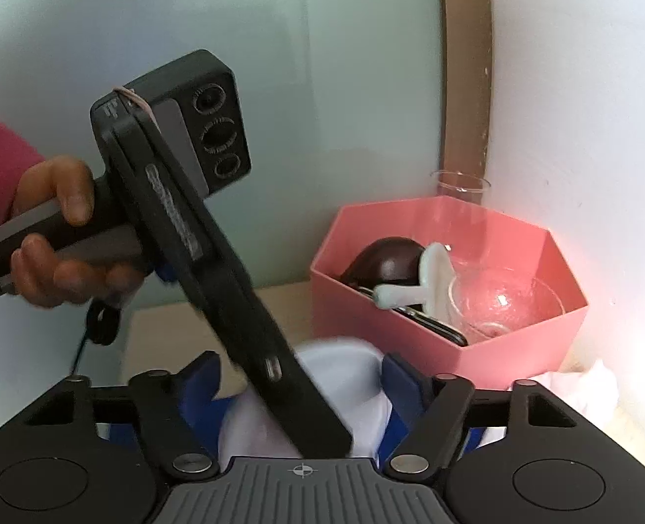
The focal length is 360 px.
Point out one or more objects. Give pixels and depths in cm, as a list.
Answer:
- tan table (285, 309): 40.8 cm
- pink hexagonal bin (518, 319): 34.4 cm
- pale green panel (157, 23): 28.9 cm
- pale ceramic spoon (429, 280): 30.9 cm
- dark brown bowl (384, 262): 33.0 cm

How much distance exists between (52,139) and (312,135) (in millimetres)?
299

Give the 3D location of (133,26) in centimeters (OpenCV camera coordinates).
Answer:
(-19.2, -24.7, 28.2)

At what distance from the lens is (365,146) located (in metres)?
0.407

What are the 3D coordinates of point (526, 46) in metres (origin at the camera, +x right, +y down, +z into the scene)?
(0.240, -0.251, 0.320)

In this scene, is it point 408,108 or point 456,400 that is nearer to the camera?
point 456,400

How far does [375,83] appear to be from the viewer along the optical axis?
0.375 m

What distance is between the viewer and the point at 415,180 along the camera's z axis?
0.443 meters

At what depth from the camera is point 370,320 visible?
0.279 metres

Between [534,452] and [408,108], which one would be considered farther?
[408,108]

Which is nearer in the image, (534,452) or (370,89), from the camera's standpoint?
(534,452)

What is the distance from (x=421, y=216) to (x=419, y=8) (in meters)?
0.261

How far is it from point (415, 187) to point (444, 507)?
437 millimetres

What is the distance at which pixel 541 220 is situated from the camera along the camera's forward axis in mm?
365

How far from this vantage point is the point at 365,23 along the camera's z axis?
0.340 metres

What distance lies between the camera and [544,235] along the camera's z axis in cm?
35.7

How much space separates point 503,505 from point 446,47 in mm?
444

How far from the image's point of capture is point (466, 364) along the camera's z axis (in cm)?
23.4
